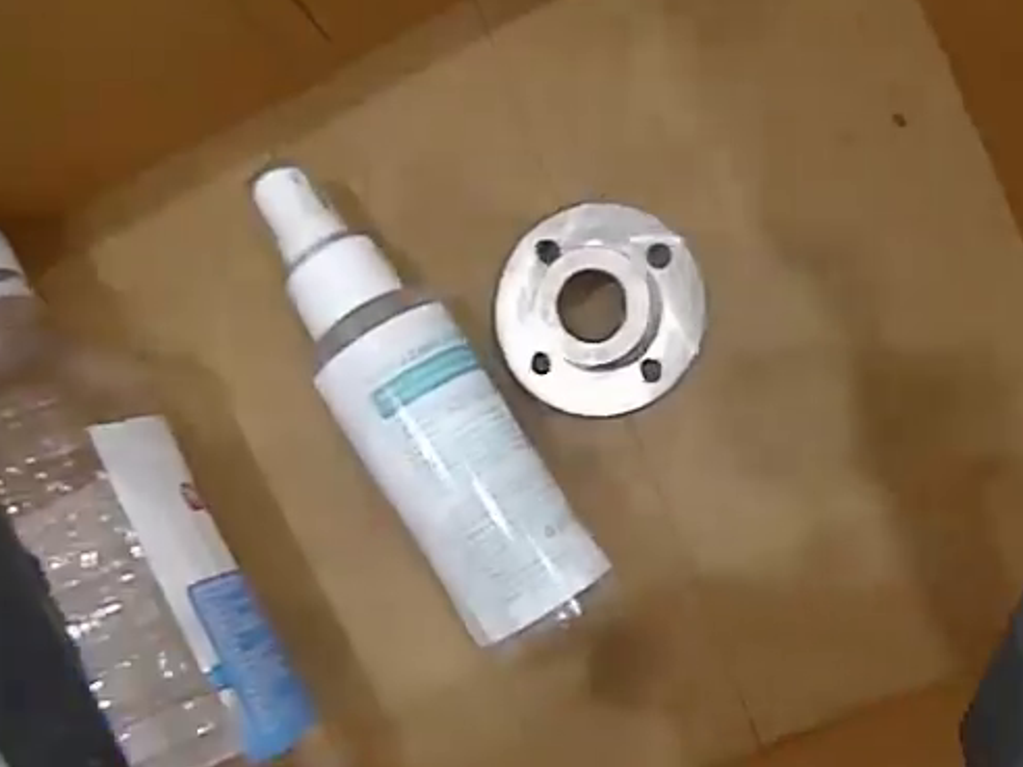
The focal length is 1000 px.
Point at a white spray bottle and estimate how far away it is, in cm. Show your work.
Position in the image: (429, 418)
Edges: (267, 169), (557, 627)
Apparent size = √((557 − 267)² + (627 − 169)²) = 542 px
Actual size ≈ 14.0 cm
Distance = focal length × actual size ÷ apparent size = 1000 × 14.0 ÷ 542 = 25.8 cm
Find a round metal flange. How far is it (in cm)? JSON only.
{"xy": [601, 304], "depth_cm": 26.8}
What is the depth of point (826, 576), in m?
0.273
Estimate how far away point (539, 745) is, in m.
0.285
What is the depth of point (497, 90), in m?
0.273
